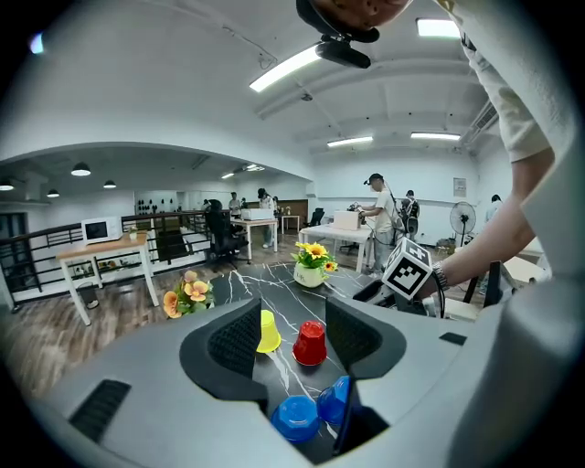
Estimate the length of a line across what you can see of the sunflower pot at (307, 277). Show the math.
Physical size ≈ 11.9 cm
Edges: (294, 272), (323, 280)
Size in pixels = √((323 - 294)² + (280 - 272)²) = 30 px
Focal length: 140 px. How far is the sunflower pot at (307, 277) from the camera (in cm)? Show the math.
Distance from the camera = focal length × physical size / size in pixels = 140 × 11.9 / 30 = 55.5 cm
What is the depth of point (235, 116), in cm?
253.0
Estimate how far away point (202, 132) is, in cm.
207.8
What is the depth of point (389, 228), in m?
1.689
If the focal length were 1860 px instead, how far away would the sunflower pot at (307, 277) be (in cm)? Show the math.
Distance from the camera = focal length × physical size / size in pixels = 1860 × 11.9 / 30 = 737.8 cm
